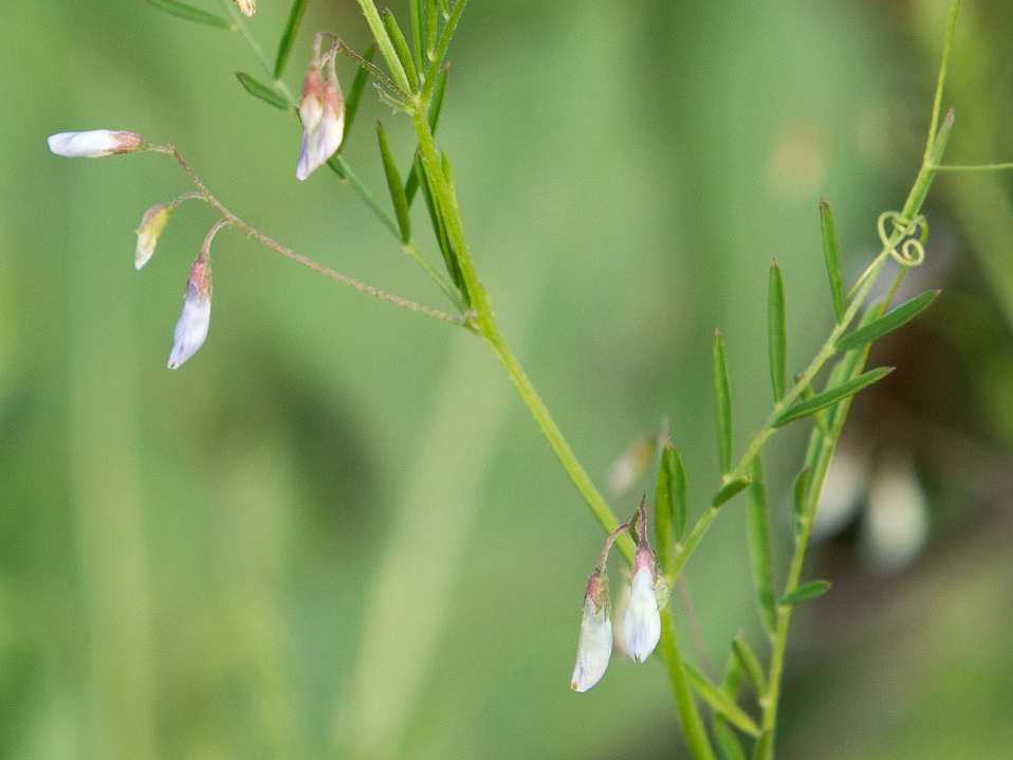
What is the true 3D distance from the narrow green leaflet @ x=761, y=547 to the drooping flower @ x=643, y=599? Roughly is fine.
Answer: 17 mm
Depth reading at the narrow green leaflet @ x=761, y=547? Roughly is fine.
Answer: 125 mm
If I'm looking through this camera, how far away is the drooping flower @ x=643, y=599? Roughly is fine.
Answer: 110 mm
